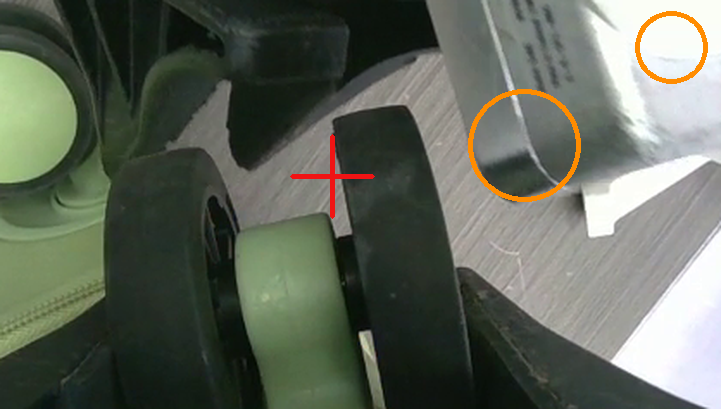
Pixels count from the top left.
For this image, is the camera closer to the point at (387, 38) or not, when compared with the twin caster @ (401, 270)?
No.

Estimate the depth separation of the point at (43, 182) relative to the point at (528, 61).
~155 mm.

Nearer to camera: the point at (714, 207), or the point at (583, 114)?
The point at (583, 114).

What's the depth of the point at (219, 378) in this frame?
~103 mm.

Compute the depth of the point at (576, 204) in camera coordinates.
~466 mm.

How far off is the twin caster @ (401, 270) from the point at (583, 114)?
~34 mm.

